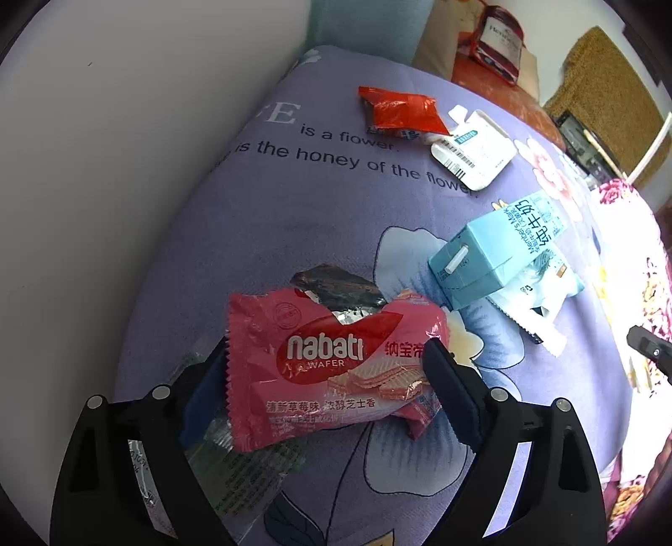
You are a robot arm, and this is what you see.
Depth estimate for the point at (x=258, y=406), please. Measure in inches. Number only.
3.5

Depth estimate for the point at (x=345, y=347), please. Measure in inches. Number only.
4.3

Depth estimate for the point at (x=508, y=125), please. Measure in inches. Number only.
12.0

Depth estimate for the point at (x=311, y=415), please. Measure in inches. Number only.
3.7

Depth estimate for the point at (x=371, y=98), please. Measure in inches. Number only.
8.4

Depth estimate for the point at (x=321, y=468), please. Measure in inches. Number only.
4.1

